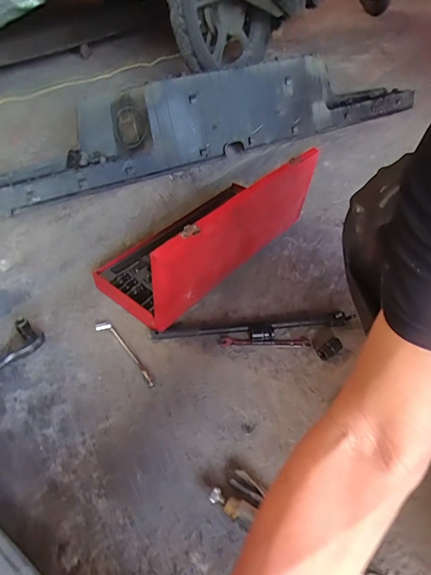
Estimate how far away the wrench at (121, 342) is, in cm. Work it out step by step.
Edges: (96, 323), (154, 385)
Physical size parallel to the image plane: about 14.5 cm
Apparent size = sqrt((154 - 96)^2 + (385 - 323)^2) = 85 px
Focal length: about 410 px
Depth = focal length * physical size / apparent size = 410 * 14.5 / 85 = 69.9 cm
